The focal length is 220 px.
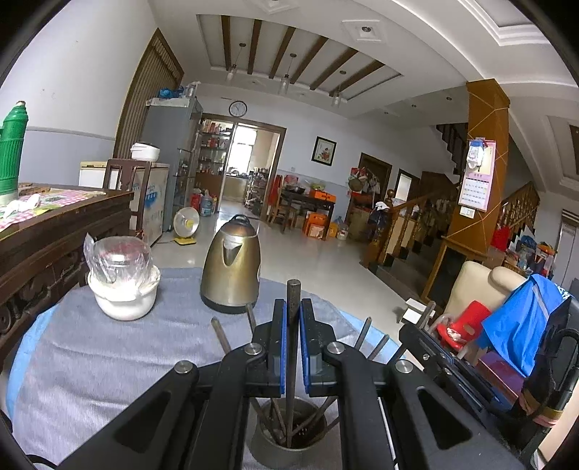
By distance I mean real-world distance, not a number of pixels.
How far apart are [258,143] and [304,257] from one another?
9.249ft

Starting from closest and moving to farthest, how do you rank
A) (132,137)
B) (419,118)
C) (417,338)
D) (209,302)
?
(417,338) → (209,302) → (132,137) → (419,118)

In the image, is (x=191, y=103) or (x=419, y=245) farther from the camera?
(x=419, y=245)

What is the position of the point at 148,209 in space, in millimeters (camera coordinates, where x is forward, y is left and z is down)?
(1797, 1338, -369)

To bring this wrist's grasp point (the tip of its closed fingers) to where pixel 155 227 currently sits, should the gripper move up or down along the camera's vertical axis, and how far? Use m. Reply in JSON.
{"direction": "up", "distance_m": 0.261}

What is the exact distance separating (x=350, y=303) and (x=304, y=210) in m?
2.76

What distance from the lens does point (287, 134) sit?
13.656ft

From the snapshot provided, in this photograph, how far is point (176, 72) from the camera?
2362 mm

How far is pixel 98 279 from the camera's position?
0.32 meters

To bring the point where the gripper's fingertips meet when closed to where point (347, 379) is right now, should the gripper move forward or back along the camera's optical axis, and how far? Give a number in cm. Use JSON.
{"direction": "back", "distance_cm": 6.8}

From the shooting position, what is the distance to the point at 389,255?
3.05 metres

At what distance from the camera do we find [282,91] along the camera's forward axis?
252.9cm

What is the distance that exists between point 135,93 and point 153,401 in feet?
9.56

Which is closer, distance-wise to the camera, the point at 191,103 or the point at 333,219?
the point at 191,103

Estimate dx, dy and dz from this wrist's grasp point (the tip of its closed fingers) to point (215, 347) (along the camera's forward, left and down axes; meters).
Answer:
(0.268, 0.147, 0.164)

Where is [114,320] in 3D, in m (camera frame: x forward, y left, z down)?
(0.357, 0.380, 0.156)

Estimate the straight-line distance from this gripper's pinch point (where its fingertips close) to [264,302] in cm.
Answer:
50.1

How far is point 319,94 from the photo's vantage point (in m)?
3.38

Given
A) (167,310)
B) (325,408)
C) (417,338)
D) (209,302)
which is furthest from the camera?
(209,302)

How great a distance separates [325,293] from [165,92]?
3.03 meters

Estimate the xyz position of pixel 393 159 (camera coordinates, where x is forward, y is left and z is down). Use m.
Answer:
(4.778, -2.604, -2.202)

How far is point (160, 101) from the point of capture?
6.566 feet

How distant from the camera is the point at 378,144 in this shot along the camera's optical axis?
456.9cm

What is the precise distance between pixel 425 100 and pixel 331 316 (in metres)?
3.89

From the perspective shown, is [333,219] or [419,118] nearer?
[419,118]

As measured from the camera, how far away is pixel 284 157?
4.33m

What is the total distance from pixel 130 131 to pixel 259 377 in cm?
292.2
